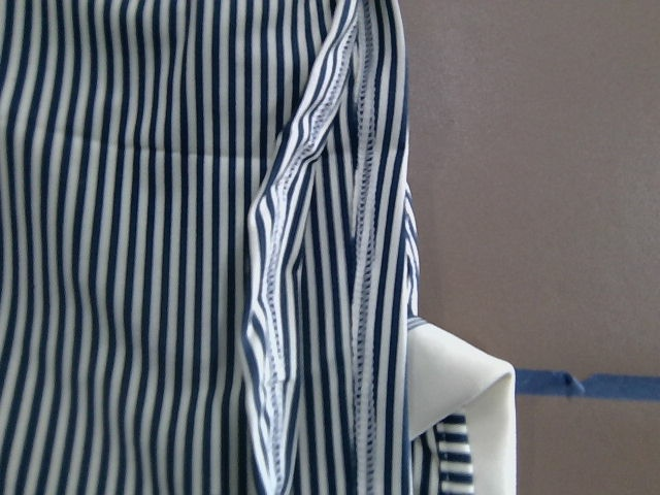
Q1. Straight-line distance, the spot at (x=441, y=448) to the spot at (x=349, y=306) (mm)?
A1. It comes to 63 millimetres.

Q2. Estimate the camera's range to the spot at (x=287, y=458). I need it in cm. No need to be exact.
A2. Close to 17 centimetres.

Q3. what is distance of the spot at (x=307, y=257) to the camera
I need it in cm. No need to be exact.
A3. Approximately 19 centimetres.

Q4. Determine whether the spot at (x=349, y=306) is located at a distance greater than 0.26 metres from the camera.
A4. no

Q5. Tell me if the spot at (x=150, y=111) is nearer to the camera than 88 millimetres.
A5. no

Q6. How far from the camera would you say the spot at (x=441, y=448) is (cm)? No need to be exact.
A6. I'd estimate 18 centimetres.

